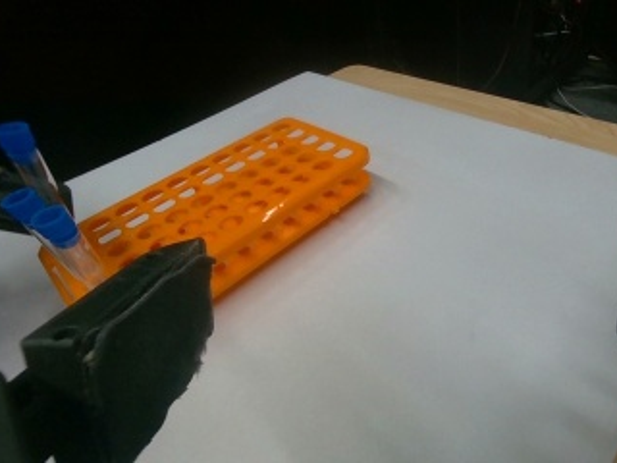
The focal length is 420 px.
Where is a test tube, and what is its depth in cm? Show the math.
Location: (53, 222)
Opposite edges: (56, 257), (82, 237)
Size in the image = √((82 - 56)² + (257 - 237)²) = 33 px
Actual size ≈ 1.8 cm
Depth = focal length × actual size / size in the image = 420 × 1.8 / 33 = 22.9 cm
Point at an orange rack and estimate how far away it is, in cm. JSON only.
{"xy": [253, 195], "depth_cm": 32.8}
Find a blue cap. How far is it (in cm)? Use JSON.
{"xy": [12, 132], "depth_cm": 22.3}
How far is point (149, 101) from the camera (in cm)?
103.6
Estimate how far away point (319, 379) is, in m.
0.254
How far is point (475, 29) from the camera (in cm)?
143.8
